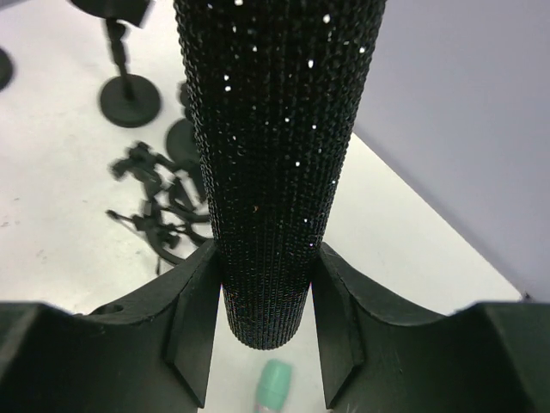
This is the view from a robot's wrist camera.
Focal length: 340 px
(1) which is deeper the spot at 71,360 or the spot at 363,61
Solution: The spot at 363,61
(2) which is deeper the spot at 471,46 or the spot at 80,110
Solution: The spot at 80,110
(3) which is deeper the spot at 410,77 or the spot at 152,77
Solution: The spot at 152,77
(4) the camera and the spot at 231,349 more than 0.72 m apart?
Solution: No
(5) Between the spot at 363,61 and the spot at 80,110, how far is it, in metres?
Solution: Approximately 0.66 m
